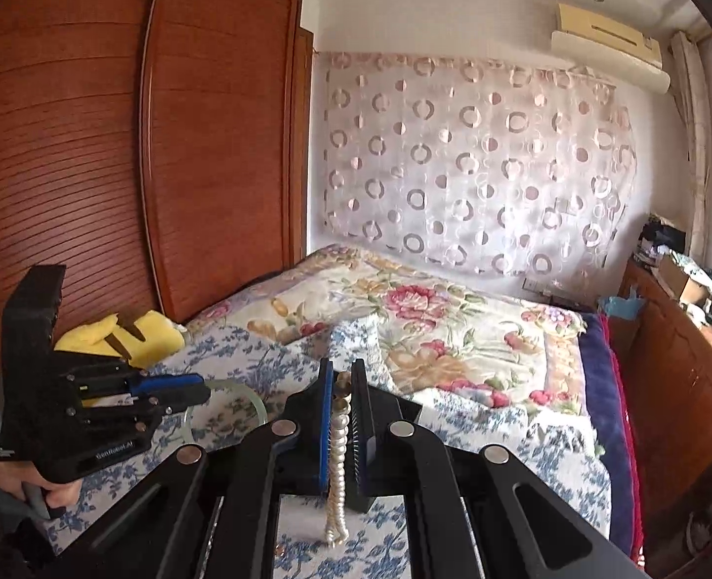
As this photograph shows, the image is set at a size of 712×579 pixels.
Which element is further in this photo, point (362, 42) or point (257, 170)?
point (362, 42)

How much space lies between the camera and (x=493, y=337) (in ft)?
3.395

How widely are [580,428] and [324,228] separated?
2230 millimetres

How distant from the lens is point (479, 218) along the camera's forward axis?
6.246ft

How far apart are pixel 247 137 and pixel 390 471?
1.249m

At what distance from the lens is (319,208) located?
7.881ft

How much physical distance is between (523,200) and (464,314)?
1.088 metres

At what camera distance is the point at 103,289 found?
2.256ft

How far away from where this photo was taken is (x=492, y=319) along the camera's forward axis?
1147 mm

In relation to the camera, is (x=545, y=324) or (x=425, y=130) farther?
(x=425, y=130)

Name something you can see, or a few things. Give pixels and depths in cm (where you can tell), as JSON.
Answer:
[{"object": "bangle", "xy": [249, 392]}, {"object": "pearl necklace", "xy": [338, 454]}, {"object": "wooden wardrobe", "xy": [96, 157], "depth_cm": 55.8}]

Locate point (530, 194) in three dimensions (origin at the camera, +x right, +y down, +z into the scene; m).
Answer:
(1.141, -0.618, 1.674)

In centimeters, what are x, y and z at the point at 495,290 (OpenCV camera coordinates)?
(100.3, 0.5, 203.0)

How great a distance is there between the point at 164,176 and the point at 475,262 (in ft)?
6.287

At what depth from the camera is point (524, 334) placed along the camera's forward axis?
1049 mm

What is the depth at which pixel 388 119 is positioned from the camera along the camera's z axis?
189.5cm

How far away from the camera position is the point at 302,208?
2.356 metres

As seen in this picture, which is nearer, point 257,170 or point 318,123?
point 257,170
